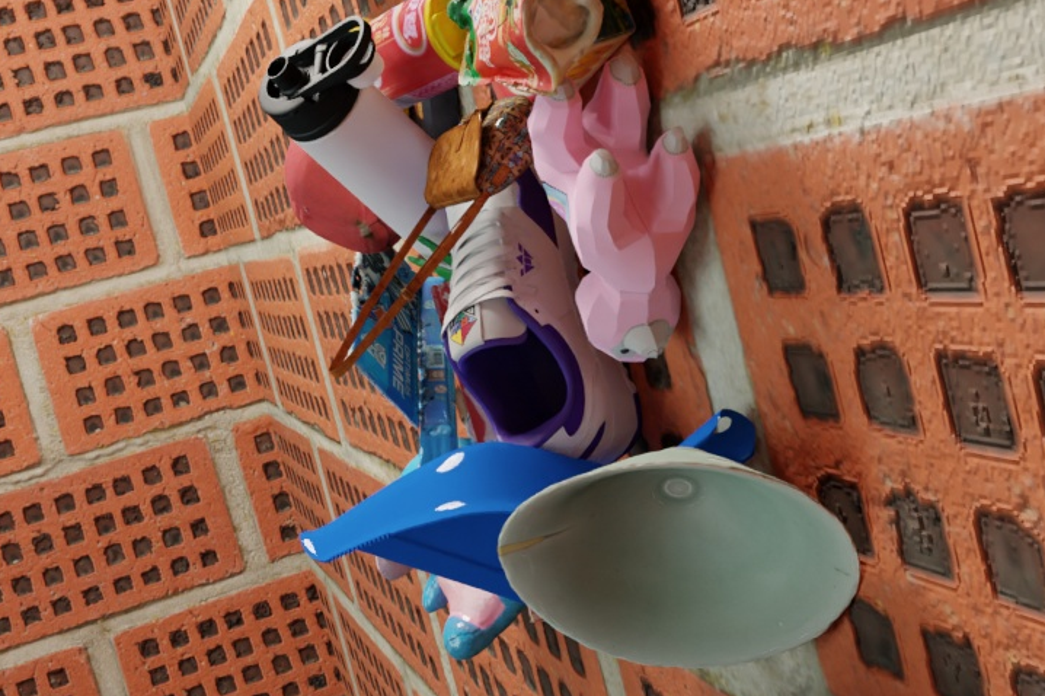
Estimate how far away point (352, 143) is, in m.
1.037
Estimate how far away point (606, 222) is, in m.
0.697
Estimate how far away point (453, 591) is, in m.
1.042
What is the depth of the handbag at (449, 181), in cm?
77.4
